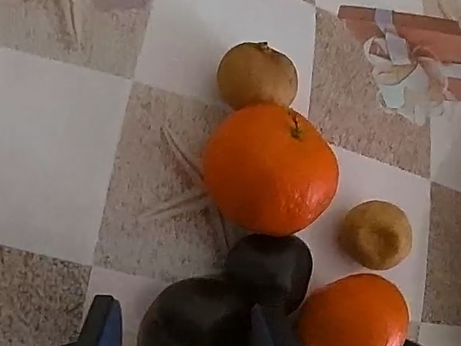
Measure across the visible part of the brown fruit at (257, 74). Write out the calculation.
True span: about 2.6 cm
Endpoints: (217, 77), (296, 73)
Span in pixels = sqrt((296 - 217)^2 + (77 - 73)^2) = 79 px
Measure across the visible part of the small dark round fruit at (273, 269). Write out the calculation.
True span: about 2.7 cm
Endpoints: (226, 256), (309, 279)
Span in pixels = sqrt((309 - 226)^2 + (279 - 256)^2) = 86 px
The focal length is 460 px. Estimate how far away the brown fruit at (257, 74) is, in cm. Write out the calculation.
Depth = focal length * true span / span in pixels = 460 * 2.6 / 79 = 15.1 cm
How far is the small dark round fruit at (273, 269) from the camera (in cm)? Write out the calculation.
Depth = focal length * true span / span in pixels = 460 * 2.7 / 86 = 14.4 cm
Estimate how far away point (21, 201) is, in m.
0.132
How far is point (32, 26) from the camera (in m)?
0.145
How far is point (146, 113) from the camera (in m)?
0.150
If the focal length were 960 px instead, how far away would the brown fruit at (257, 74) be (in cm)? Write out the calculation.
Depth = focal length * true span / span in pixels = 960 * 2.6 / 79 = 31.6 cm
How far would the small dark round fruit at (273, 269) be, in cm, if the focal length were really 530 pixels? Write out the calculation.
Depth = focal length * true span / span in pixels = 530 * 2.7 / 86 = 16.6 cm
